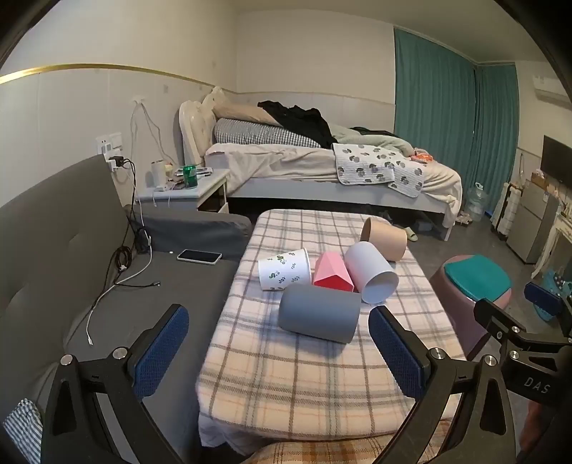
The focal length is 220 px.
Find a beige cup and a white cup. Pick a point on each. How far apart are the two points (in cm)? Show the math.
Beige cup: at (390, 240), depth ≈ 40.4 cm
White cup: at (286, 268), depth ≈ 34.2 cm
Difference in the image plane ≈ 21.7 cm
Depth difference = 40.4 - 34.2 = 6.2 cm
Straight-line distance = sqrt(difference in the image plane^2 + depth difference^2) = sqrt(21.7^2 + 6.2^2) = 22.6 cm
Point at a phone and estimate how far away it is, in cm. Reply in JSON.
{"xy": [189, 255], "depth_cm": 78.3}
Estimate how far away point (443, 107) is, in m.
2.02
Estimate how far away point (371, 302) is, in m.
0.34
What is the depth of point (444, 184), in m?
1.24
